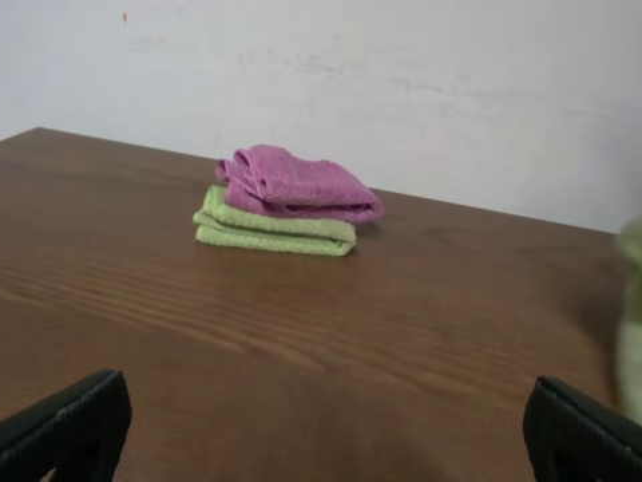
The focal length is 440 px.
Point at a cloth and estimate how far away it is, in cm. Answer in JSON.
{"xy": [233, 228], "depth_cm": 43.7}
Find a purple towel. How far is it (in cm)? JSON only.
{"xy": [284, 186], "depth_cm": 42.1}
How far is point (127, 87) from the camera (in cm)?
65.5
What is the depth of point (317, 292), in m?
0.401
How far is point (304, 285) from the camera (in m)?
0.407
